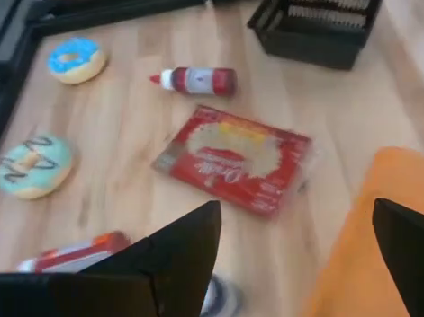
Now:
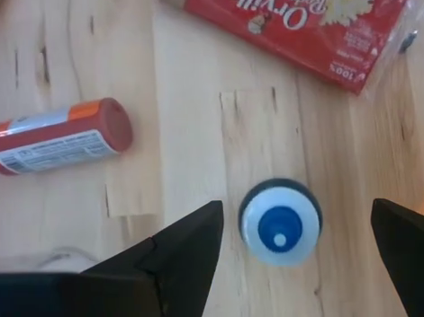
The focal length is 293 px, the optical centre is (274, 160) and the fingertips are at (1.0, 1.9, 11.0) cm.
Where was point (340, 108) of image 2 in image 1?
[263, 228]
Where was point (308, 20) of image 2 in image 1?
[240, 176]
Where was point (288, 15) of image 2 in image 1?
[228, 175]
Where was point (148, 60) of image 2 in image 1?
[146, 206]
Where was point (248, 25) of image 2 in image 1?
[205, 182]
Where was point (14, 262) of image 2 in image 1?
out of view
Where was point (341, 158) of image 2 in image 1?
[265, 261]
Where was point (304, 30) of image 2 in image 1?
[237, 183]
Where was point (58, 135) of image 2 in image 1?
[84, 254]
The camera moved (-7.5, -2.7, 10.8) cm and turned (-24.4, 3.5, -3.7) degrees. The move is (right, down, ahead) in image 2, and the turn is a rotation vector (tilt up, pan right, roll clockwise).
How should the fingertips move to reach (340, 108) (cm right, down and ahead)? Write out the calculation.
Same point in image 1: (263, 228)
Lens distortion: small
With the camera's turn undone = (263, 228) rotated by (24.4, -3.5, 3.7) degrees = (245, 100)
Parallax in x = 245 - 340 = -95 px
Pixels from centre = 245 - 274 = -29 px
Depth = (focal length * move right - pixels from centre * move ahead) / parallax = (293 * (-7.5) - (-29) * 10.8) / (-95) = (-2197.5 - (-313.2)) / (-95) = -1884.3 / (-95) = 19.8 cm
Right of the camera = (x - centre x) * depth / focal length = (340 - 274) * 19.8 / 293 = 4.5 cm
Down from the camera = (y - centre y) * depth / focal length = (108 - 160) * 19.8 / 293 = -3.5 cm
Offset = (right, down, depth) - fingertips = (4.5, -3.5, 19.8) - (1.0, 1.9, 11.0) = (3.5, -5.4, 8.8) cm
Between the fingers? no
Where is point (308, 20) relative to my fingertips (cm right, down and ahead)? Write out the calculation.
Same point in image 1: (240, 176)
Lens distortion: small
With the camera's turn undone = (240, 176) rotated by (24.4, -3.5, 3.7) degrees = (222, 42)
Parallax in x = 222 - 308 = -86 px
Pixels from centre = 222 - 274 = -52 px
Depth = (focal length * move right - pixels from centre * move ahead) / parallax = (293 * (-7.5) - (-52) * 10.8) / (-86) = (-2197.5 - (-561.6)) / (-86) = -1635.9 / (-86) = 19.0 cm
Right of the camera = (x - centre x) * depth / focal length = (308 - 274) * 19.0 / 293 = 2.2 cm
Down from the camera = (y - centre y) * depth / focal length = (20 - 160) * 19.0 / 293 = -9.1 cm
Offset = (right, down, depth) - fingertips = (2.2, -9.1, 19.0) - (1.0, 1.9, 11.0) = (1.2, -11.0, 8.0) cm
Between the fingers? no
